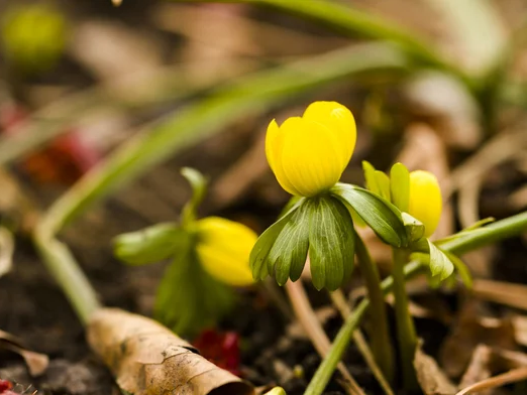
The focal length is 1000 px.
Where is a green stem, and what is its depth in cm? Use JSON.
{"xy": [376, 311], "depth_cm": 21.2}
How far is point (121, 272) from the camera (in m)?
0.297
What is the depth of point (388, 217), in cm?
19.2
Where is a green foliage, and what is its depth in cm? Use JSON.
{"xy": [185, 267], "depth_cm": 23.8}
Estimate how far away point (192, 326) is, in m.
0.243
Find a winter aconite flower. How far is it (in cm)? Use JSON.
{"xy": [318, 200], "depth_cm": 19.7}
